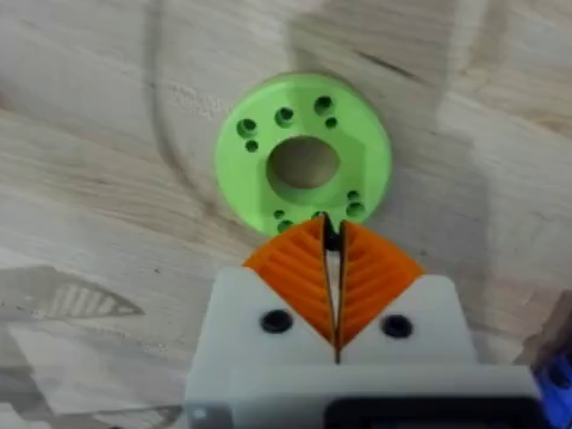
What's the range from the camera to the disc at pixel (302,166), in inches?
I'd estimate 9.2 in.
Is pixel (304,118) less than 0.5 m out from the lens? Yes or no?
yes
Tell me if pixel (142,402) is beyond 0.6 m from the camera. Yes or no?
no
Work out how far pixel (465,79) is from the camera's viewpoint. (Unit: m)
Roughly 0.207 m.
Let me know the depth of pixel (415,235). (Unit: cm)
About 25.4 cm from the camera.
